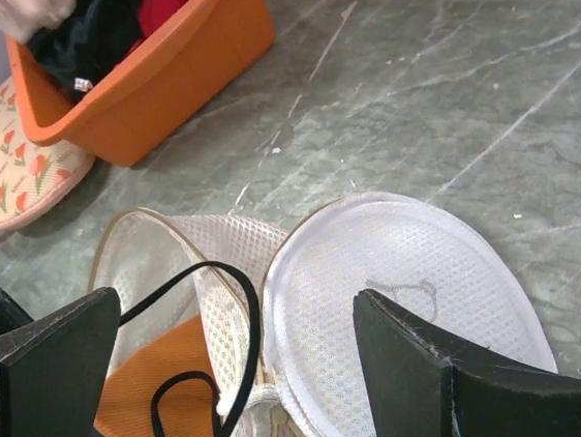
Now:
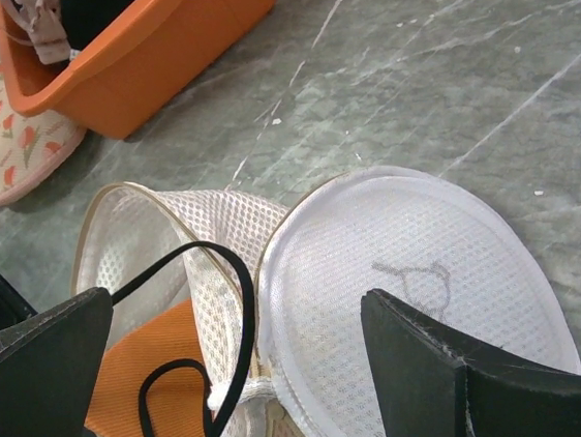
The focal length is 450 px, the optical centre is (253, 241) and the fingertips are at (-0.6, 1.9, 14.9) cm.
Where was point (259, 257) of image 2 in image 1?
[262, 276]
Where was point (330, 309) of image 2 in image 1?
[328, 322]
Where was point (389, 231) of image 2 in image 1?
[381, 251]
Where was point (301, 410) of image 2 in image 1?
[302, 414]
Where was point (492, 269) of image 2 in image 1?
[475, 286]
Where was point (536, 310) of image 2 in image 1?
[515, 323]
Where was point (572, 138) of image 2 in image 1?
[546, 166]
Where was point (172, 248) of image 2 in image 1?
[181, 268]
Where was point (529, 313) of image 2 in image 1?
[510, 325]
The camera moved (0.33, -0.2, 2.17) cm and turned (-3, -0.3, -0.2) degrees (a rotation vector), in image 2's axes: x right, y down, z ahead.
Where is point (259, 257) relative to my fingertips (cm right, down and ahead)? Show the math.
Match in image 1: (262, 276)
Lens distortion: small
With the camera's turn undone = (262, 276) rotated by (3, 0.3, 0.2) degrees = (264, 252)
Disparity in x = 264 - 259 = 5 px, too small to triangulate
Depth ≈ 23.5 cm
Right of the camera = (x - centre x) · depth / focal length = (259 - 253) · 23.5 / 450 = 0.3 cm
Down from the camera = (y - centre y) · depth / focal length = (257 - 241) · 23.5 / 450 = 0.8 cm
Offset = (right, down, depth) - fingertips = (0.3, 0.8, 23.5) - (-0.6, 1.9, 14.9) = (0.9, -1.1, 8.6) cm
If I closed now, would that point be between the fingertips? no
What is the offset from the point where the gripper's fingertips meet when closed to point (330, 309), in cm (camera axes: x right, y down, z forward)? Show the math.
Match in image 1: (328, 322)
Lens distortion: small
With the camera's turn undone = (328, 322) rotated by (3, 0.3, 0.2) degrees = (330, 298)
Disparity in y = 298 - 309 = -11 px
Pixels from centre = 298 - 241 = 57 px
Depth = (focal length · move down - pixels from centre · move ahead) / disparity = (450 · (-0.2) - 57 · 2.17) / (-11) = (-90 - 123.69) / (-11) = -213.69 / (-11) = 19.4 cm
Right of the camera = (x - centre x) · depth / focal length = (330 - 253) · 19.4 / 450 = 3.3 cm
Down from the camera = (y - centre y) · depth / focal length = (309 - 241) · 19.4 / 450 = 2.9 cm
Offset = (right, down, depth) - fingertips = (3.3, 2.9, 19.4) - (-0.6, 1.9, 14.9) = (3.9, 1.0, 4.5) cm
If I closed now, would that point be between the fingertips? no
